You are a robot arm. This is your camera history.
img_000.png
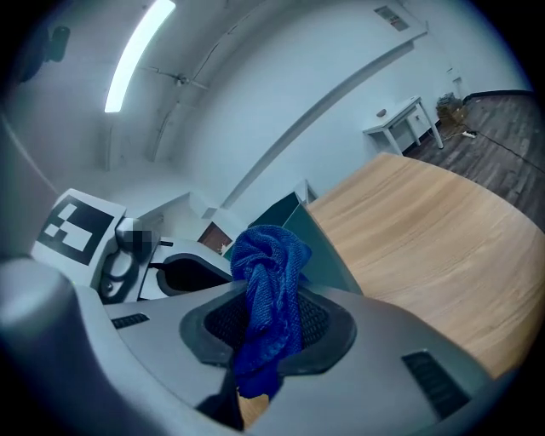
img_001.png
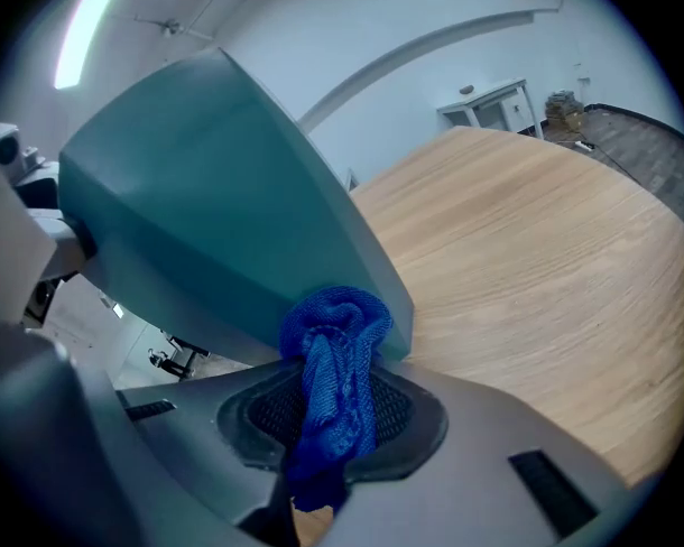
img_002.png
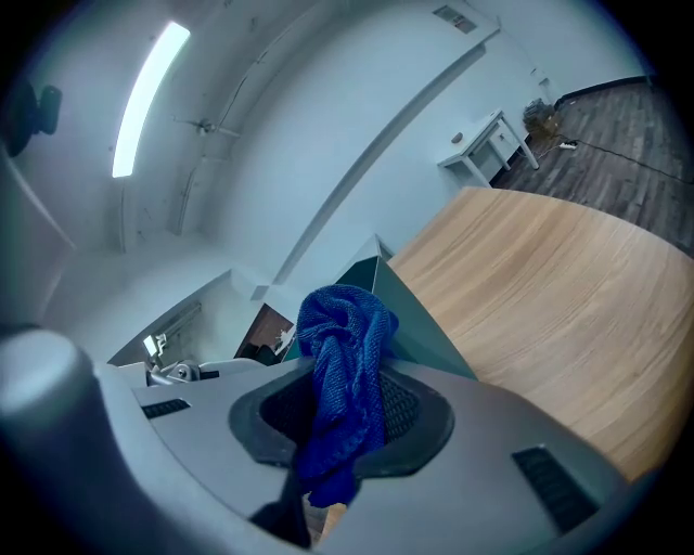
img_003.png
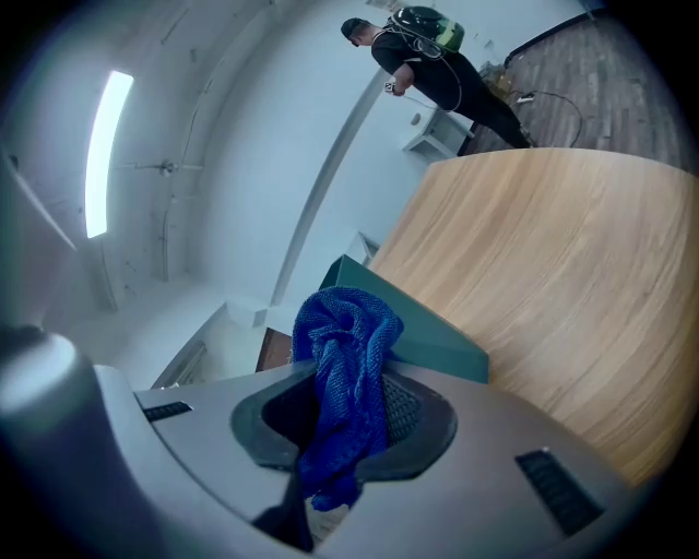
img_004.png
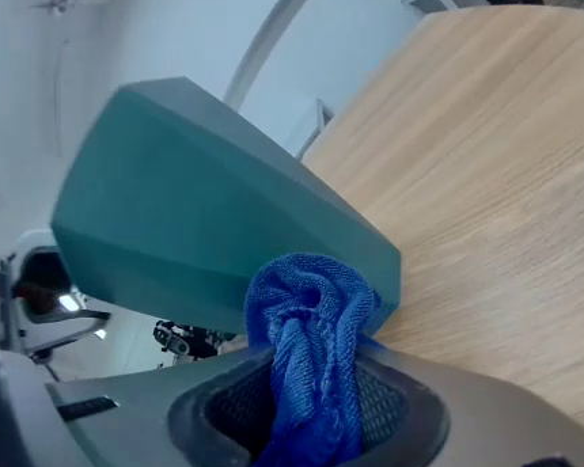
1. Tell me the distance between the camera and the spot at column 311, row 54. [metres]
Looks like 1.52 m.
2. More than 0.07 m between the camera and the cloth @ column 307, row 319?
Yes.
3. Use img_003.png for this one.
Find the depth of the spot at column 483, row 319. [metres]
Maybe 0.25 m.
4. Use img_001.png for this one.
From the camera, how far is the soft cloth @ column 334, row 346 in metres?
It's 0.08 m away.
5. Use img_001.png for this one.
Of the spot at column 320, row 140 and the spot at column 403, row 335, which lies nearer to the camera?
The spot at column 403, row 335 is in front.
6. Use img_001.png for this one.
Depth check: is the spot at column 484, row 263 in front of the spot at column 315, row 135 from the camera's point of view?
Yes.
